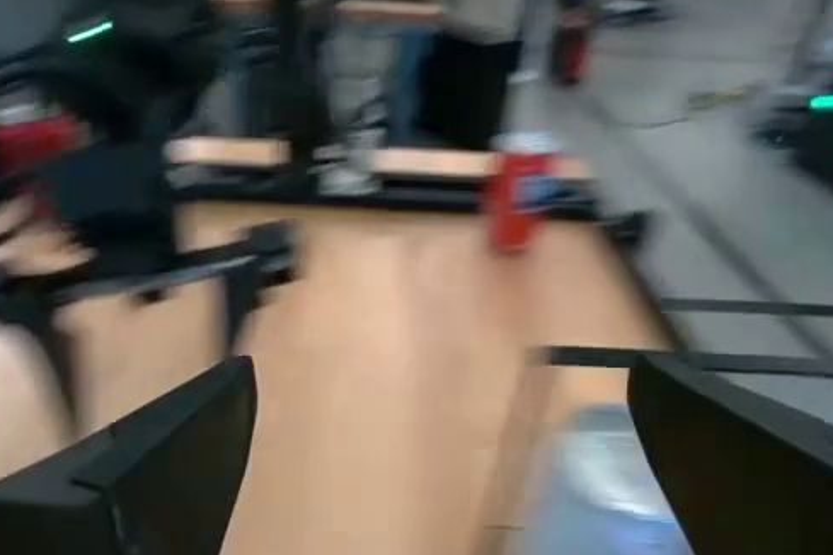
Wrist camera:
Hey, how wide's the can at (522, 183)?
Just about 70 millimetres.

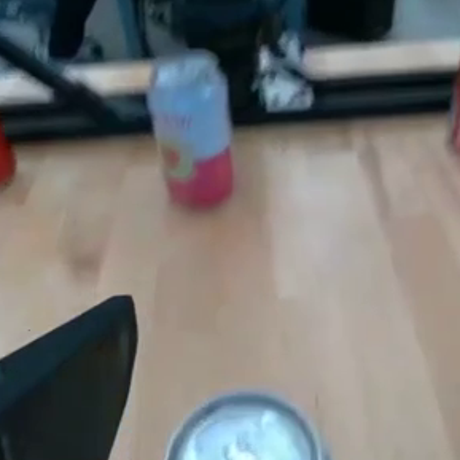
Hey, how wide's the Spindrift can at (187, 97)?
Just about 63 millimetres.

